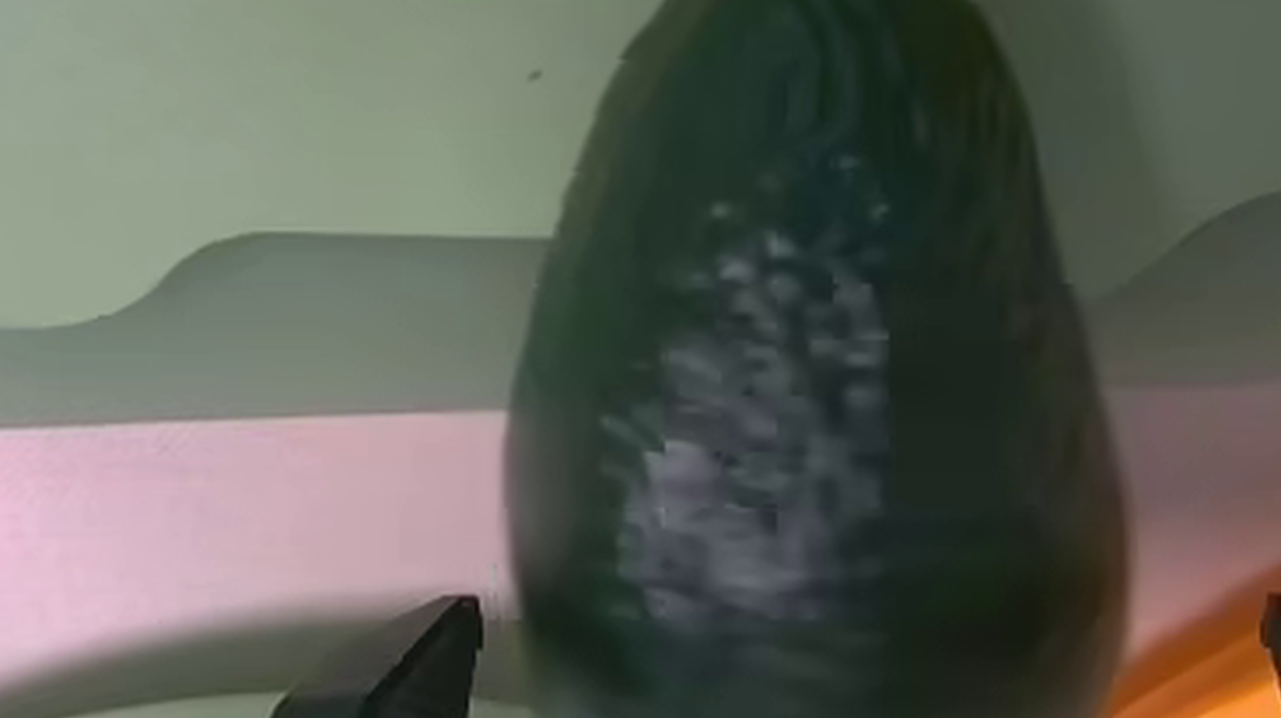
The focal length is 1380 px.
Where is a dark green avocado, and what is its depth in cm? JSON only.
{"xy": [813, 485], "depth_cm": 10.7}
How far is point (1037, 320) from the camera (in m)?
0.11
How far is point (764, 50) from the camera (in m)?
0.10
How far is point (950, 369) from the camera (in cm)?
10.5
